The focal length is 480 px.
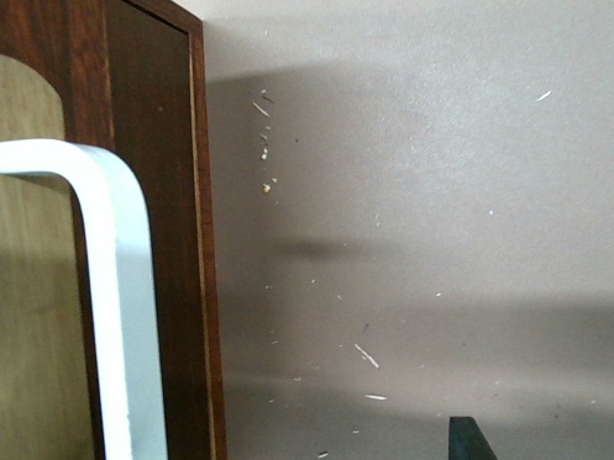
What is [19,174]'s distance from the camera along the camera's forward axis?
0.395 feet

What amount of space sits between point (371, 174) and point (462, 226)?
52mm

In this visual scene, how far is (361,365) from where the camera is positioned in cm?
24.7

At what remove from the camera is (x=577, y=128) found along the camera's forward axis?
20.3 centimetres

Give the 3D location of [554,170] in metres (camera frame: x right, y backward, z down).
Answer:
(0.111, -0.207, -0.027)

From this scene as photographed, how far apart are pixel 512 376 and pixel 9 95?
0.221 metres

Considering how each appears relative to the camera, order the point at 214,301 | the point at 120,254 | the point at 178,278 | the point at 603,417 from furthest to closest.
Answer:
the point at 214,301 → the point at 178,278 → the point at 603,417 → the point at 120,254

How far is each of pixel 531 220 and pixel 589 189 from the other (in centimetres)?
2.7

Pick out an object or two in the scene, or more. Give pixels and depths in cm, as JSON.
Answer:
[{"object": "white handle", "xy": [121, 323], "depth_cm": 10.3}]

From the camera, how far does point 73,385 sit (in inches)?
5.25

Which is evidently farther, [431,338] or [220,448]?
[220,448]

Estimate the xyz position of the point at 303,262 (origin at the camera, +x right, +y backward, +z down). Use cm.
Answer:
(-0.2, -25.7, 1.7)

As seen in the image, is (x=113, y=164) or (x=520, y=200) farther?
(x=520, y=200)

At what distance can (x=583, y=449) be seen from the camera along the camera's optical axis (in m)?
0.207

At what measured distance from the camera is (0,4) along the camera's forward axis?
13.1 centimetres

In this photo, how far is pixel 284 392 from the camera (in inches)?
10.48

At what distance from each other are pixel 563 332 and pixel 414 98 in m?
0.130

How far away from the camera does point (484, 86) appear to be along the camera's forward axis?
217 millimetres
